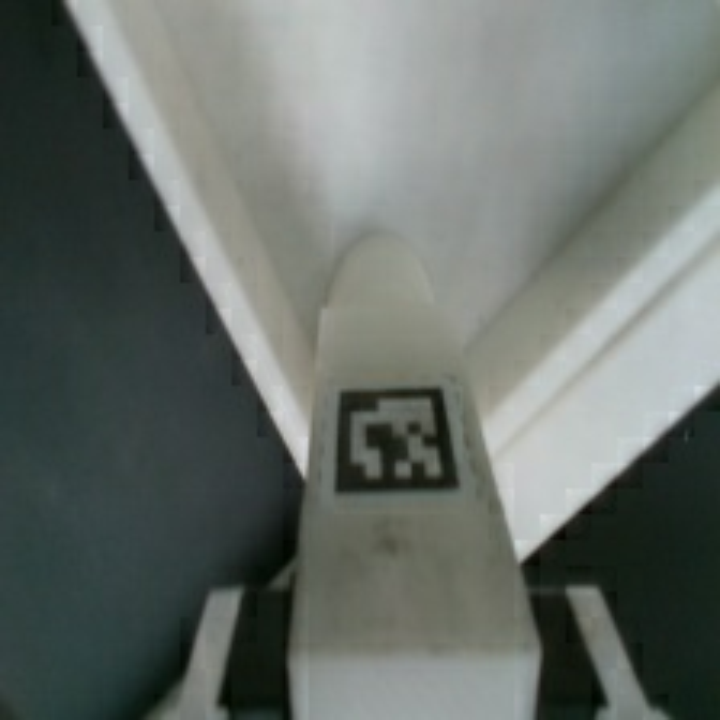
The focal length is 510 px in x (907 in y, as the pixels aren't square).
I need to know: is the point at 654,223 nearer the camera than the point at 432,496 is? Answer yes or no.
No
Find the distance between the point at 53,499 and the camera. No need to be exact. Answer in a sentence.
I'd estimate 17 cm.
Give me the direct distance from the point at 551,75 to the point at 654,223. No need to be exact. Answer in a sentence.
The distance is about 3 cm.
I want to know how far the point at 384,107 is from the point at 432,496. No need to be exact. Tell me briefly.
8 cm or so.
What's the camera's distance to the point at 551,75? No need to be exact. Tell me briefly.
Looks like 14 cm.
What's the range from the camera to the point at 207,271? No need to be exact. Answer in a sentence.
The camera is 12 cm from the point at 207,271.
